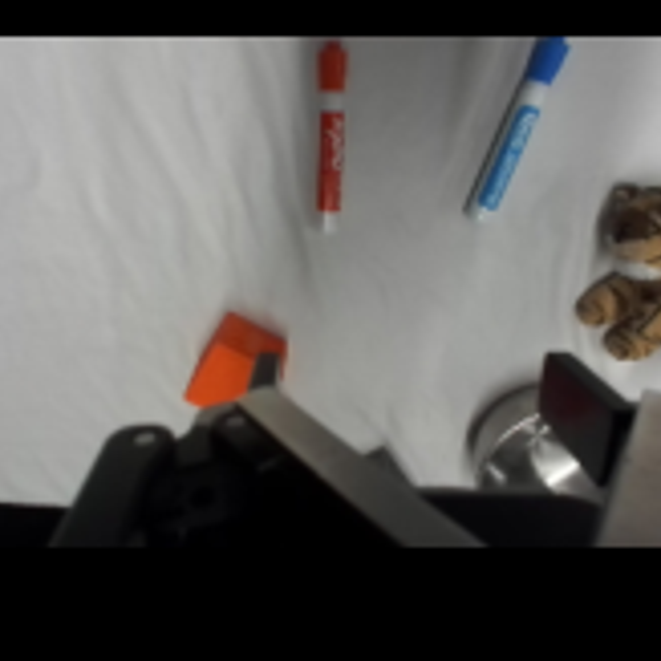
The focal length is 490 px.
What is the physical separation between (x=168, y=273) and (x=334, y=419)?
0.620ft

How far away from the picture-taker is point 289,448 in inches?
3.65

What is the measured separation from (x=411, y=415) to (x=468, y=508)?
0.356 meters

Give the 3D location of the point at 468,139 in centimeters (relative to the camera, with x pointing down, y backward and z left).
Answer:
(-13.3, -33.6, -9.6)

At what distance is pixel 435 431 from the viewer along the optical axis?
1.461ft

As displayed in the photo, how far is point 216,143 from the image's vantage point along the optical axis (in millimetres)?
333

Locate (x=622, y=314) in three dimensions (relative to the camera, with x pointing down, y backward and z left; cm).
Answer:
(-1.2, -36.6, -21.3)

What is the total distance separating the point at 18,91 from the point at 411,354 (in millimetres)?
345

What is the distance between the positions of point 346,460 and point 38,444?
450mm

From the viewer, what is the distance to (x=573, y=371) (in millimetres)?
133

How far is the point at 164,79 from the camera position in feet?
1.027

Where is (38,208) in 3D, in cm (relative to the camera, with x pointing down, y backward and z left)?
(-9.0, -34.8, 21.5)

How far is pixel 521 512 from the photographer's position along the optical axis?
0.286 feet

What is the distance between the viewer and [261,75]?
31.4cm

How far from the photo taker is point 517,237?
0.369 meters

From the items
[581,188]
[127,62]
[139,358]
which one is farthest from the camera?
[139,358]

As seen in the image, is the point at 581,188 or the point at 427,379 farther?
the point at 427,379

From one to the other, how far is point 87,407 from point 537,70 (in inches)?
17.01

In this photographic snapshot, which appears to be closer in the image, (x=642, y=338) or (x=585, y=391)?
(x=585, y=391)

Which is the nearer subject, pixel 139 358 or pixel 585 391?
pixel 585 391

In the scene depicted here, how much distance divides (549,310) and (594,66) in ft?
0.576

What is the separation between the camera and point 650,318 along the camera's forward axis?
1.142ft

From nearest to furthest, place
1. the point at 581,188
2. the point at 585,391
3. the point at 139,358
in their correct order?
1. the point at 585,391
2. the point at 581,188
3. the point at 139,358
